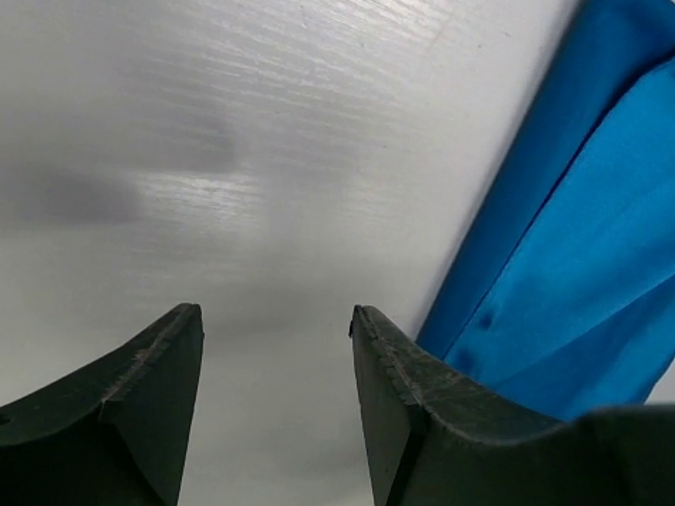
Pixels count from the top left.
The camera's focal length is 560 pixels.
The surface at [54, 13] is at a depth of 0.13 meters.
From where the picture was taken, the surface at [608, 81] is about 0.22 meters away.
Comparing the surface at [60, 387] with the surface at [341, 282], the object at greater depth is the surface at [341, 282].
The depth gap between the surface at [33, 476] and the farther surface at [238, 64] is 0.09 meters.
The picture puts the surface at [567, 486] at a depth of 0.05 meters.
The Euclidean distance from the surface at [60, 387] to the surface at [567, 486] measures 0.07 meters.
